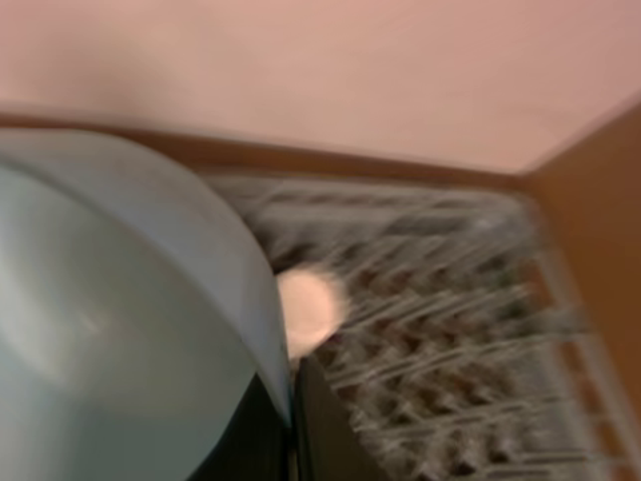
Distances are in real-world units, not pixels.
the spot at column 291, row 98 distance from the spot at column 327, row 418 - 41 centimetres
the spot at column 329, row 373 distance from the spot at column 430, row 72 - 32 centimetres
the spot at column 335, row 279 distance from the spot at column 457, row 396 - 17 centimetres
lens-to-spot at column 327, row 418 distance - 7 centimetres
the spot at column 335, row 279 compared to the spot at column 269, row 205, nearer - the spot at column 269, row 205
the spot at column 457, row 396 camera range - 46 centimetres
depth of the spot at column 430, row 72 - 46 centimetres
